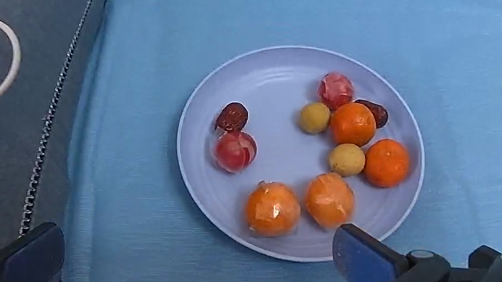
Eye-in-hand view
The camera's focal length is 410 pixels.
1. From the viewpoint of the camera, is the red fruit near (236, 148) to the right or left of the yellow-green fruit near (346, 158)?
Left
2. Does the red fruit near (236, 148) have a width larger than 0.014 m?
Yes
